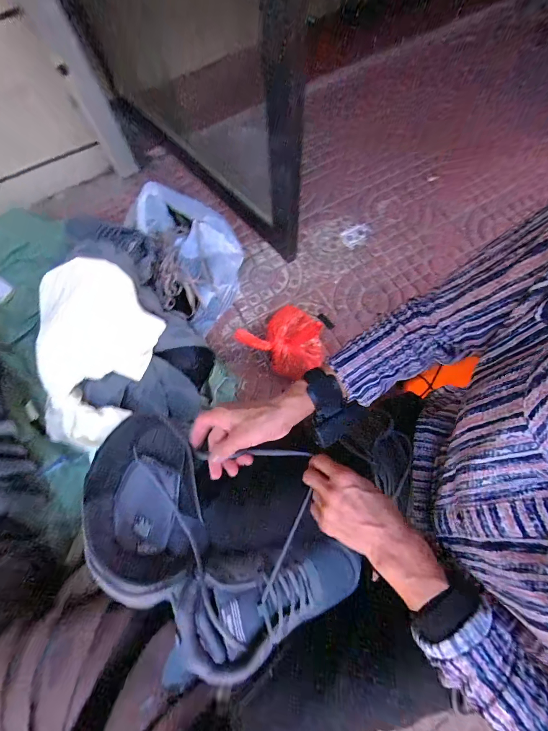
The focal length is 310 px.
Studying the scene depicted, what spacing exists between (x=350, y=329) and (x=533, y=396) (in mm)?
723

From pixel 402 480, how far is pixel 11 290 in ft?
3.936

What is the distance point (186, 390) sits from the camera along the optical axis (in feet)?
2.580

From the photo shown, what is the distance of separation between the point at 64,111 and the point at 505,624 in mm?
1375

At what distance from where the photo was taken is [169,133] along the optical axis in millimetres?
929

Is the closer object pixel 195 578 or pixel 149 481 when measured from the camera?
pixel 195 578

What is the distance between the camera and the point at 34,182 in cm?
104.1

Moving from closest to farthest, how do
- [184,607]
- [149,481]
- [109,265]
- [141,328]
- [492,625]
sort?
[492,625] → [184,607] → [149,481] → [109,265] → [141,328]

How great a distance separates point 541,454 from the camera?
0.204 metres

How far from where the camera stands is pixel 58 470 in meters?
0.802

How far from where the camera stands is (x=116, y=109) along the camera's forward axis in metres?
0.931

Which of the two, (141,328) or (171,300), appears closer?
(141,328)

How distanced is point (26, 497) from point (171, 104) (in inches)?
42.43

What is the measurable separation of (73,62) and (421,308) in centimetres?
110.5

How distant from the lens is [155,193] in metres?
0.918

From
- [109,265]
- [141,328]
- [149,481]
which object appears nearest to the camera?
[149,481]

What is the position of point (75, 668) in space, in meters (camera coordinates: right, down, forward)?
(-0.283, 0.431, 0.442)

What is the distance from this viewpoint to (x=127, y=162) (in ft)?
3.417

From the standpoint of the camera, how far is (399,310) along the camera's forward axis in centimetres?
35.2

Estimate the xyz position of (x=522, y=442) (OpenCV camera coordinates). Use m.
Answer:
(0.168, 0.052, 0.209)

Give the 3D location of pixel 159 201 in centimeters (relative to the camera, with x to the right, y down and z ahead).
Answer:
(-34.2, -48.8, 92.3)

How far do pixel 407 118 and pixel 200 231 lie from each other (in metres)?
0.686

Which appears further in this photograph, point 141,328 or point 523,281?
point 141,328
